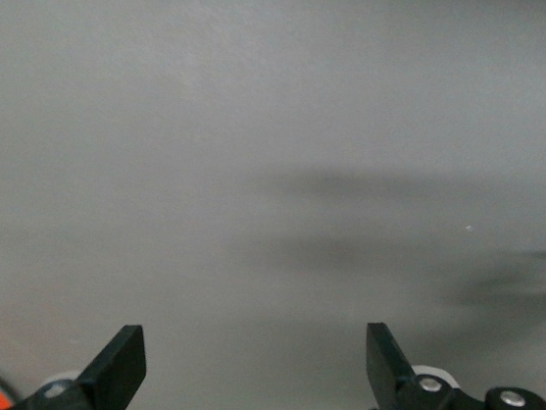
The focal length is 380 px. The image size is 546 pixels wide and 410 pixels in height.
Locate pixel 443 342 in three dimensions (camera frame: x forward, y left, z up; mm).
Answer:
(518, -236, -191)

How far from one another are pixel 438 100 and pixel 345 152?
120 mm

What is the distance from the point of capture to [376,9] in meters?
0.405

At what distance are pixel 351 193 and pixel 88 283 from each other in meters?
0.360

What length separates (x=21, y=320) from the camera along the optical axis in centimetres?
51.9

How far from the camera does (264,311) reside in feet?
1.669

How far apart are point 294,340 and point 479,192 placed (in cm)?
30.8

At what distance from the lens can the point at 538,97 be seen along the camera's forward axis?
42.7cm

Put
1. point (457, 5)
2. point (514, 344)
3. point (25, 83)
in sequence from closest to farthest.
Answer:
point (457, 5) → point (25, 83) → point (514, 344)

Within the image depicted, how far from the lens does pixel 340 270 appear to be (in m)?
0.490

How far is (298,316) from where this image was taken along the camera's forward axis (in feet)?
1.674

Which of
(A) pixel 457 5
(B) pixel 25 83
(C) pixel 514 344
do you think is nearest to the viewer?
(A) pixel 457 5

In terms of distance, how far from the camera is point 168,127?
44.4cm

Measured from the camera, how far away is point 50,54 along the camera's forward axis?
0.424m

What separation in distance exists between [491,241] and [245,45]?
385mm

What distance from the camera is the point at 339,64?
421 mm

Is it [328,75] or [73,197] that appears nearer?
[328,75]

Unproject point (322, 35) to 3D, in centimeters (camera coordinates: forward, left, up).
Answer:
(41.3, -5.4, 18.5)

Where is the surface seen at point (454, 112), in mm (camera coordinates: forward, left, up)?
(433, -210, 107)

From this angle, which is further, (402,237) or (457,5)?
(402,237)

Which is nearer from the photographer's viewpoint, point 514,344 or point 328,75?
point 328,75

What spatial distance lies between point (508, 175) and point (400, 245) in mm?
154

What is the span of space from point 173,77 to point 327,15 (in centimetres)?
18.4
